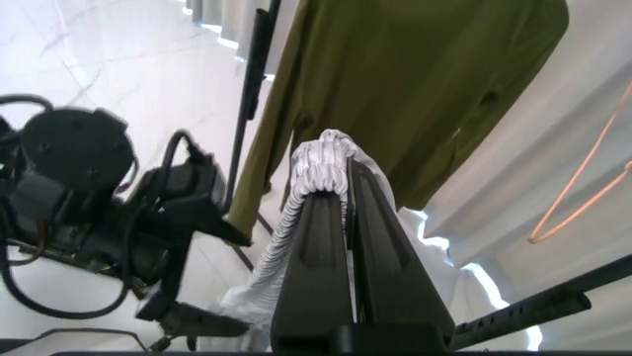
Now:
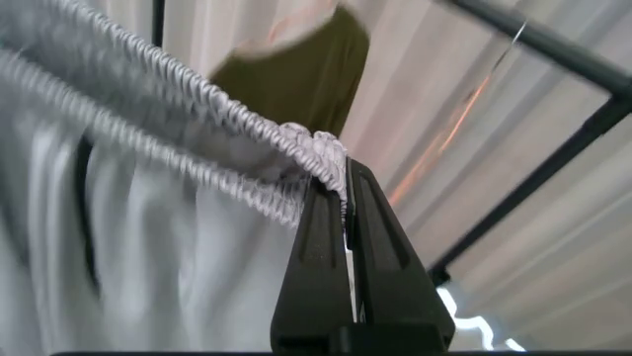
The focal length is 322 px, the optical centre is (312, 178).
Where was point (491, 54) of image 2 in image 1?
out of view
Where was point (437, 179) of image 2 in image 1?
[562, 207]
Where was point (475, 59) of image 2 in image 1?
out of view
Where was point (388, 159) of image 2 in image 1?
[500, 175]
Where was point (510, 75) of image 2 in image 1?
out of view
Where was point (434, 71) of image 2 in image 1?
[586, 77]
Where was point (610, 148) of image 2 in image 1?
out of view
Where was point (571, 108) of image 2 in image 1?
out of view
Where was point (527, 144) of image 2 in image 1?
out of view
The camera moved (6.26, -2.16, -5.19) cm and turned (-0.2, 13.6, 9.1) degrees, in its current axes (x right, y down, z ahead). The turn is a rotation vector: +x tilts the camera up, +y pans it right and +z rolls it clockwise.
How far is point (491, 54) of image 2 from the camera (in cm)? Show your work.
Same point in image 1: out of view, so can't triangulate
Depth ≈ 93.0 cm
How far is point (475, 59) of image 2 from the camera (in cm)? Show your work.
Same point in image 1: out of view, so can't triangulate
Depth ≈ 95.3 cm
